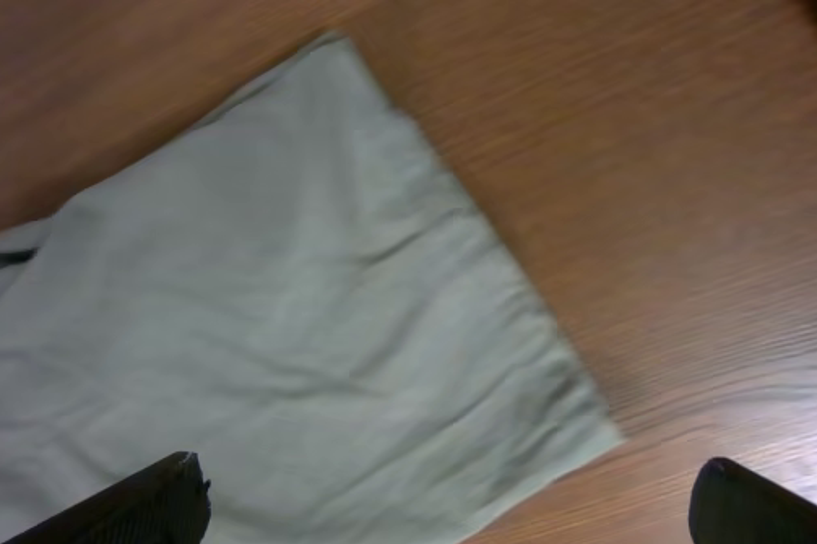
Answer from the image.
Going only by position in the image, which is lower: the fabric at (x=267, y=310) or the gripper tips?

the gripper tips

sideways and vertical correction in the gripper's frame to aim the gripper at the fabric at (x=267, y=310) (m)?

left: 0.107 m and down: 0.067 m

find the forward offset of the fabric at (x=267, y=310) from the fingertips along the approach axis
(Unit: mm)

~201 mm

